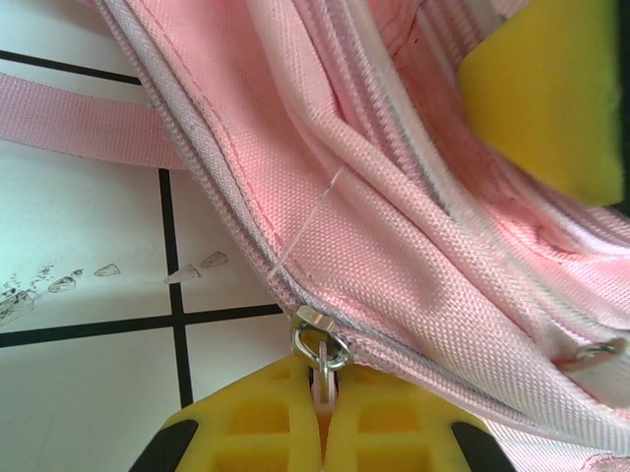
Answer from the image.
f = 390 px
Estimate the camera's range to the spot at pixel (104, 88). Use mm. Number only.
150
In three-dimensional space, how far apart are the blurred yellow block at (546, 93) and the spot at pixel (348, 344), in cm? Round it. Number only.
5
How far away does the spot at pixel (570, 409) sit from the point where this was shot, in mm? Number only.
64
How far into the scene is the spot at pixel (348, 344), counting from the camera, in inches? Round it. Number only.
3
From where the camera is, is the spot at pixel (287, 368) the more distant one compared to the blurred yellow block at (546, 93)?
yes
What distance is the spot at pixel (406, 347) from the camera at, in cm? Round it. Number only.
7
